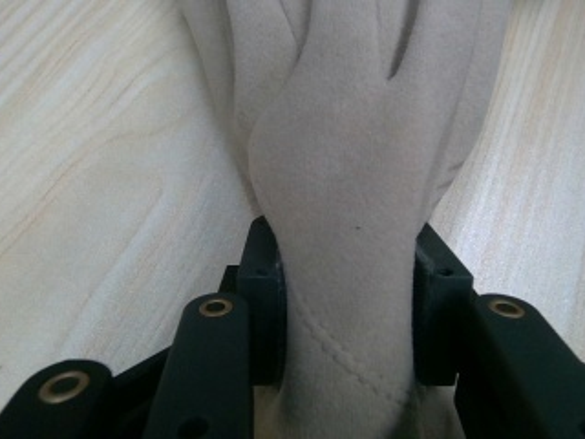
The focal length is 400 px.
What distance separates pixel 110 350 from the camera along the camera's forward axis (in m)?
0.105

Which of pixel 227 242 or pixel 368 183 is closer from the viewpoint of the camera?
pixel 368 183

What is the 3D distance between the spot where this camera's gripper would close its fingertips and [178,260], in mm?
45

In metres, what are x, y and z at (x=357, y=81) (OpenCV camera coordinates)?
(0.015, -0.031, 0.090)

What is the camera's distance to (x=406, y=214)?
83mm

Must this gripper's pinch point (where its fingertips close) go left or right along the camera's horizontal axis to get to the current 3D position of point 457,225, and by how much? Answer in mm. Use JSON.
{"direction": "right", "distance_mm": 39}

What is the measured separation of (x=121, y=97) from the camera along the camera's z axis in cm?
13.2

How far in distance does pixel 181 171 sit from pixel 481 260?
0.096m

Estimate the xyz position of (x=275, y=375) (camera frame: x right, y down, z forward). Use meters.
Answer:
(-0.003, 0.032, 0.081)

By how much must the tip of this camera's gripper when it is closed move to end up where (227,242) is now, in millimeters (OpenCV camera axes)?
(-31, -1, 3)

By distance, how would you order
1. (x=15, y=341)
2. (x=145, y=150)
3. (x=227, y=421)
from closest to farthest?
(x=227, y=421)
(x=15, y=341)
(x=145, y=150)

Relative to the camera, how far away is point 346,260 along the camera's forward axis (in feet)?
0.263

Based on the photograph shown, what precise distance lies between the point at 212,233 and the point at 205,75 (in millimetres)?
57

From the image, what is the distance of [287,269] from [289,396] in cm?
2.5

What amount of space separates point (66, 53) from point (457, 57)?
0.126 m

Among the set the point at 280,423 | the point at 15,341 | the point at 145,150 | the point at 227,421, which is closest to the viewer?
the point at 227,421

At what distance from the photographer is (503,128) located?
0.442ft

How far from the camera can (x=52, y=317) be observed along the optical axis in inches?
4.21

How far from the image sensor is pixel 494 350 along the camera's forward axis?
0.060 metres

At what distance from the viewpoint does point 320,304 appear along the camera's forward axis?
0.079 meters

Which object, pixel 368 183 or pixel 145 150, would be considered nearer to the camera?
pixel 368 183

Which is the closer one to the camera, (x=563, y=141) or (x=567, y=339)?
(x=567, y=339)

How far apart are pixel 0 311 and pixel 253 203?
73 millimetres

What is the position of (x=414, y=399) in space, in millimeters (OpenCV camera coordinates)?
(24, 35, 77)

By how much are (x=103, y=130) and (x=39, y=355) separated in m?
0.068

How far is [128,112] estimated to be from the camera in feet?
0.426

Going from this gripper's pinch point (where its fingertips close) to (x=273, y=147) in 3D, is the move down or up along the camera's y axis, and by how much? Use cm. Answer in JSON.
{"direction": "up", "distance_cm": 2.4}
